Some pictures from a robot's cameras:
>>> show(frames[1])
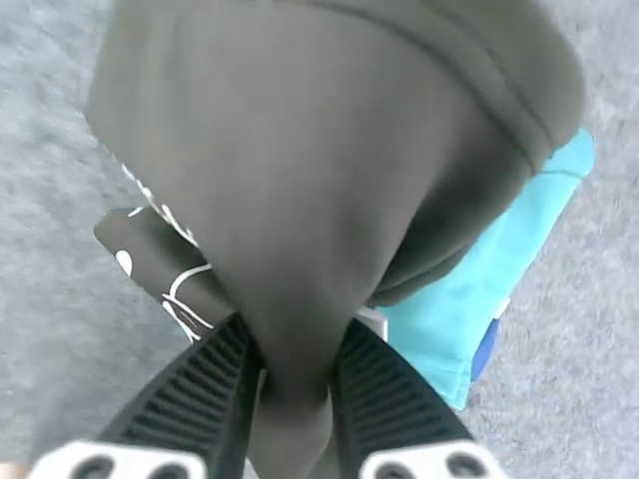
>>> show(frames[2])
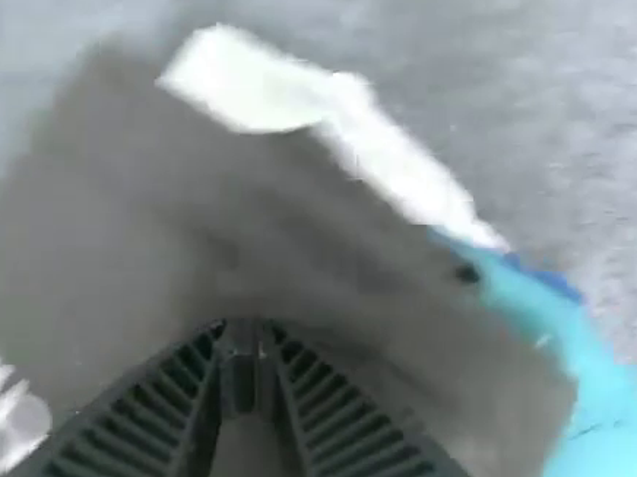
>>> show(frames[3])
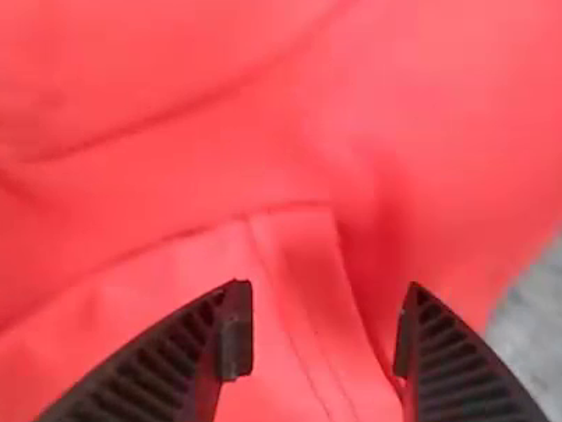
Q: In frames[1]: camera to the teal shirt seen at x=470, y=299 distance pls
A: The depth is 8.7 inches.
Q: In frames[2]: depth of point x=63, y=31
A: Approximately 7.3 inches.
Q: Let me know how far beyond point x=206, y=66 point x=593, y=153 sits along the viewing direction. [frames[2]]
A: It's 2.7 inches deeper.
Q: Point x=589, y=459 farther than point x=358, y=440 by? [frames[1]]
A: Approximately 10.6 inches.
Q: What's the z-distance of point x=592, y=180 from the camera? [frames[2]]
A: I'd estimate 9.9 inches.
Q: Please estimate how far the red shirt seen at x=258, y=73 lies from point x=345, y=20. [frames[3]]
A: 1.0 inches
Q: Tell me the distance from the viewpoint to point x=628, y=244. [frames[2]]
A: 10.3 inches, roughly.
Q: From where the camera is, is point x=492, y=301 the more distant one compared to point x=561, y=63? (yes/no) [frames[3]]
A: Yes.
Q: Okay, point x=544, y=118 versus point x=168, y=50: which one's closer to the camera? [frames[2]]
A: Should be point x=168, y=50.
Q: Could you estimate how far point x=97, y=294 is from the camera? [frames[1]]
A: Close to 9.8 inches.
